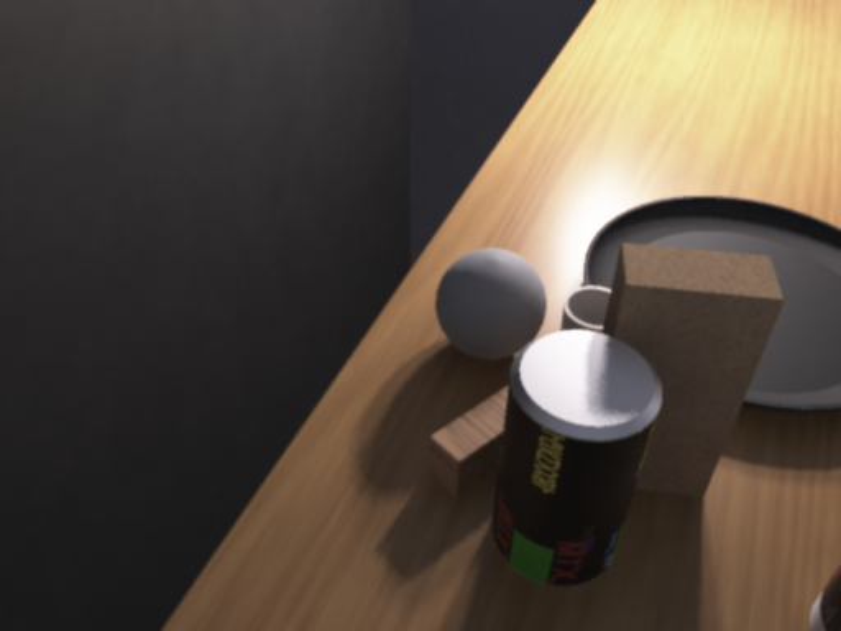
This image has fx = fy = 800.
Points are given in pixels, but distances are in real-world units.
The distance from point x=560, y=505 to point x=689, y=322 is 0.102 m.
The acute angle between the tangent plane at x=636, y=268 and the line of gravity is 90°.
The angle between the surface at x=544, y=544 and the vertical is 0°.
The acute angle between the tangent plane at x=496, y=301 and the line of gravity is 43°.
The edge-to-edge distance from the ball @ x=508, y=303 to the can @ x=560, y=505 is 0.082 m.
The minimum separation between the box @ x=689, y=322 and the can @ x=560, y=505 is 0.006 m.
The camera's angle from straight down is 49°.
